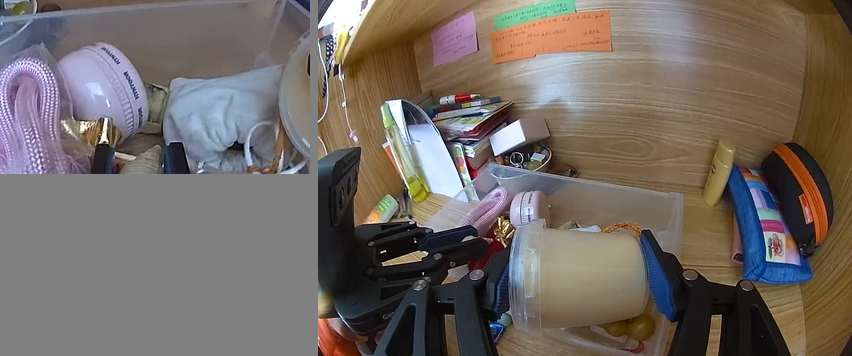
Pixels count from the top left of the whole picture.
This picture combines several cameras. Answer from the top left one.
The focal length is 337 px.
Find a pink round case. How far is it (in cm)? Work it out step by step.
Position in the image: (106, 88)
Opposite edges: (91, 45), (119, 129)
Size in the image = √((119 − 91)² + (129 − 45)²) = 89 px
Physical size ≈ 5.0 cm
Distance = focal length × physical size / size in the image = 337 × 5.0 / 89 = 18.9 cm
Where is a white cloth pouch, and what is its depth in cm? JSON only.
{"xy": [213, 104], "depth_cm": 17.8}
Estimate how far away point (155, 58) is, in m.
0.249
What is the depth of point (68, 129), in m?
0.156
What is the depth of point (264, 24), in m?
0.264
